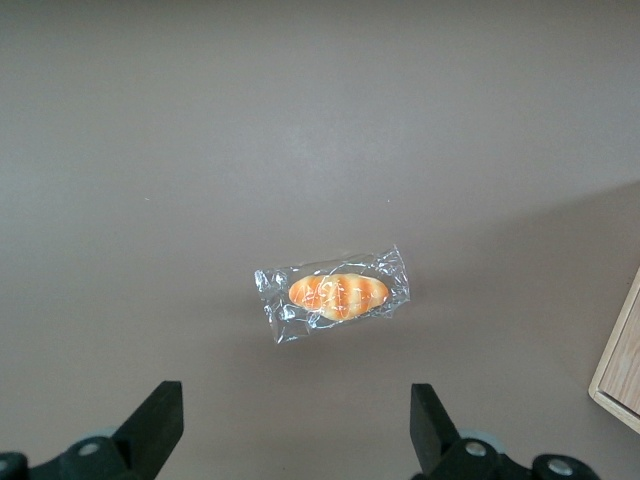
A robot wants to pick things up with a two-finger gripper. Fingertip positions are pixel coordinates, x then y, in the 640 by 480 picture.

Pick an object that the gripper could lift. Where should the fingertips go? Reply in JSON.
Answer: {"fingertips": [[340, 266], [340, 327]]}

